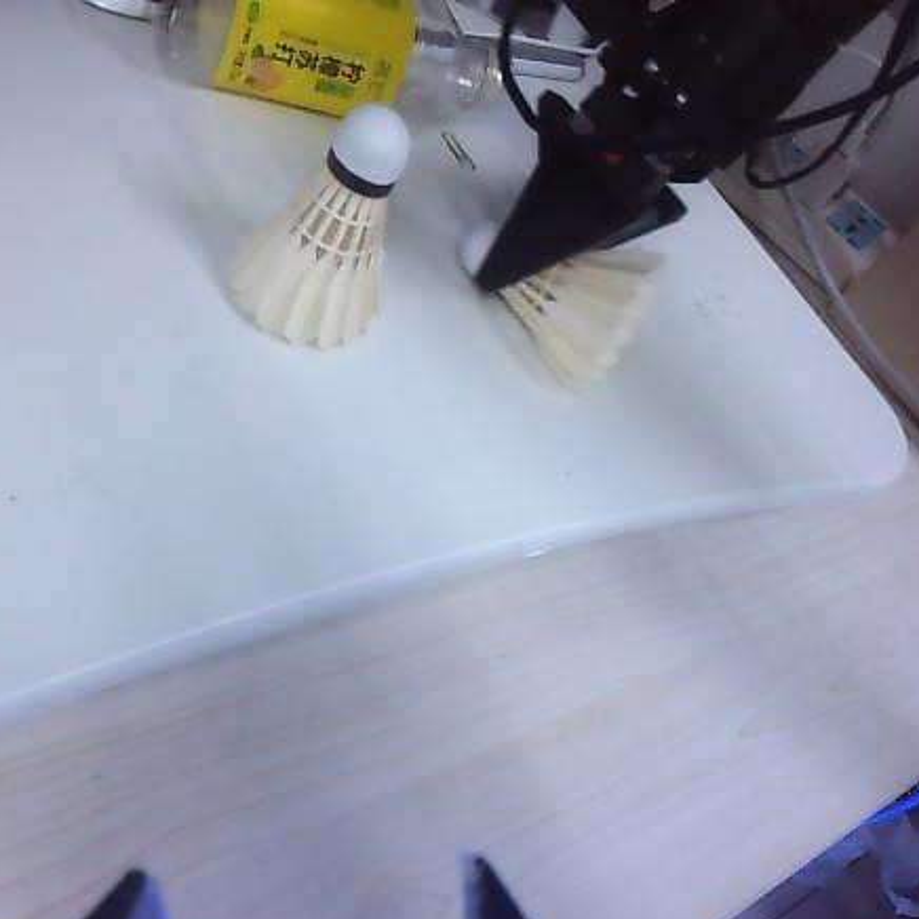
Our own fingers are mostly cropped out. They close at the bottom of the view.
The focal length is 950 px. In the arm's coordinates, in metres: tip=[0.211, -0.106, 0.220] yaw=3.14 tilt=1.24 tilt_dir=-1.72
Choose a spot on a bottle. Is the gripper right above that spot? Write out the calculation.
Bottle: pixel (315, 53)
Where the gripper would land: below the image
Error right in the image ≈ 0.004 m
Error up in the image ≈ 0.402 m
Image right, in the arm's axes = (cos(yaw), sin(yaw)) = (cos(3.14), sin(3.14)) = (-1.000, 0.002)
Image up, in the arm's axes = (-sin(yaw), cos(yaw)) = (-0.002, -1.000)
Move = error right × image right + error up × image up = 0.004 × (-1.000, 0.002) + 0.402 × (-0.002, -1.000) = (-0.005, -0.402) m
Goal = tip + move = (0.211, -0.106) + (-0.005, -0.402) = (0.206, -0.508) m
Length of the move = √((-0.005)² + (-0.402)²) = 0.402 m
Lined up (within 0.02 m)? 0.402 ≥ 0.02, so no
